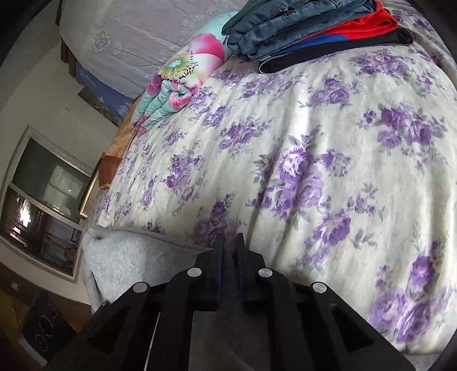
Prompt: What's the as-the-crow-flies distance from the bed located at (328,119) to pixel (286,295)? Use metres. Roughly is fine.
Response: About 0.12 m

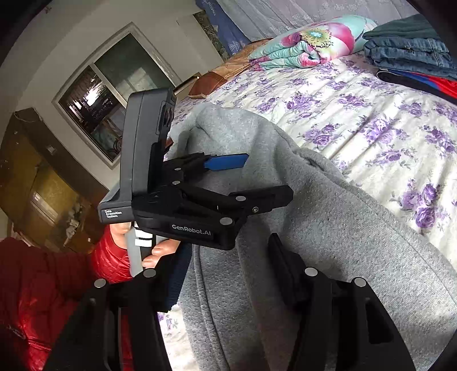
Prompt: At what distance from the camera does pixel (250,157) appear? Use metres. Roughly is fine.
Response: About 0.20 m

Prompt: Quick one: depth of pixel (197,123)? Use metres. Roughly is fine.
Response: About 0.27 m

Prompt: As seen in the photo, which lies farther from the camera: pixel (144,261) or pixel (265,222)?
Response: Pixel (144,261)

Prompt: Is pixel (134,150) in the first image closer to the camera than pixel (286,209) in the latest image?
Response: No

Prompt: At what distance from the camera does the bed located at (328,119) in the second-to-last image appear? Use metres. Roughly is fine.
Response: About 0.11 m

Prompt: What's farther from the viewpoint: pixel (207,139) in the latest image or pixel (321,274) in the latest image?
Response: Pixel (207,139) in the latest image

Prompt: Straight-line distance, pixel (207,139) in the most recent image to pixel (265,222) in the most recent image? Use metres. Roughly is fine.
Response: About 0.17 m

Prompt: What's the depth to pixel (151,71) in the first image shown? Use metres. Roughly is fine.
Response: About 0.71 m

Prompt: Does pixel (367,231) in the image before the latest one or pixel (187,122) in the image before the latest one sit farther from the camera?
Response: Pixel (187,122) in the image before the latest one

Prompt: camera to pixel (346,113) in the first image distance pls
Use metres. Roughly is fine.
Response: About 0.10 m

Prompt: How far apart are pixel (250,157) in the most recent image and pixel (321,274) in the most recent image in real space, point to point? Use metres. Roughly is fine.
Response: About 0.15 m

